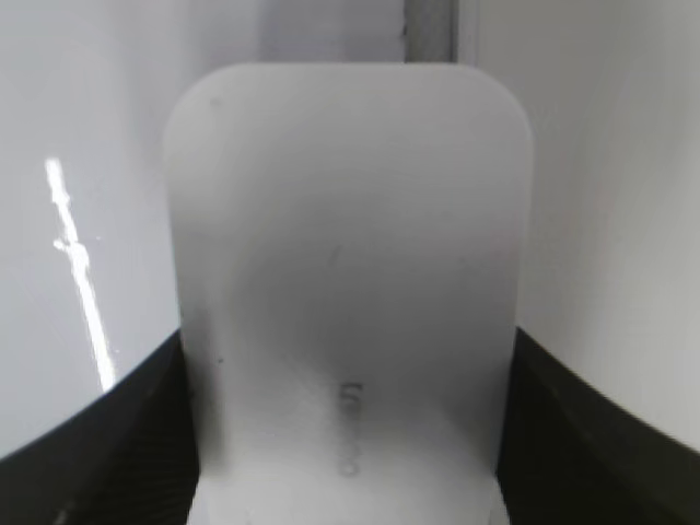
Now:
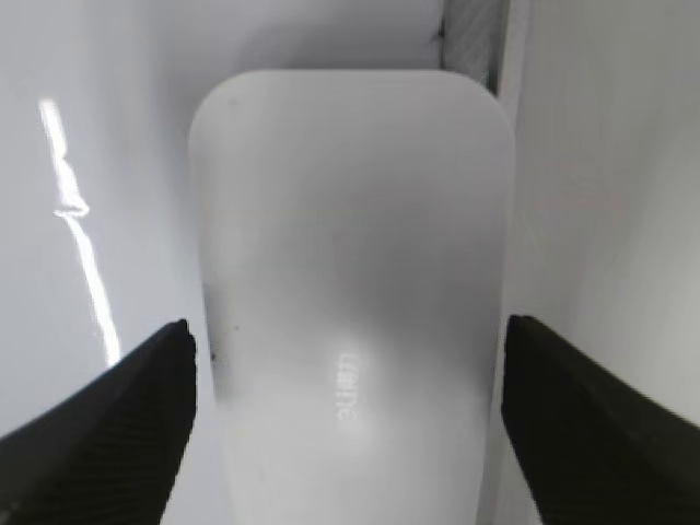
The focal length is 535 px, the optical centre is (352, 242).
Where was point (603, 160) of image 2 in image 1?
[561, 172]
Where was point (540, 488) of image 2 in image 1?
on the gripper
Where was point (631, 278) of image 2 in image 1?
[598, 279]
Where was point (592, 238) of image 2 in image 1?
[559, 244]
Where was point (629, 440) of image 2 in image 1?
on the gripper
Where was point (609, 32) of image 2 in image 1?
[555, 60]
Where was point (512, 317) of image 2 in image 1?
on the gripper
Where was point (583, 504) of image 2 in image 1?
on the gripper
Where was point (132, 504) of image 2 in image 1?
on the gripper
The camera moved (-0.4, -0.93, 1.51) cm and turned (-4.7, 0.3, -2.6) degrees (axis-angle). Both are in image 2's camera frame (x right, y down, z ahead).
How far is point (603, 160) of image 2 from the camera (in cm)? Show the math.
Match in image 1: (561, 172)
Lens distortion: small
With the camera's turn undone = (561, 172) rotated by (4.7, -0.3, 2.6) degrees = (565, 137)
Disparity in x = 565 − 603 = -38 px
Pixels from centre = 565 − 352 = 213 px
Depth = (focal length × move right − pixels from centre × move ahead) ÷ disparity = (535 × (-0.4) − 213 × 1.51) ÷ (-38) = (-214 − 321.63) ÷ (-38) = -535.63 ÷ (-38) = 14.1 cm
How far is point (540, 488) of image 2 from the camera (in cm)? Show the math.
Match in image 1: it moves with the camera, so can't triangulate
Depth by eye ≈ 10.0 cm
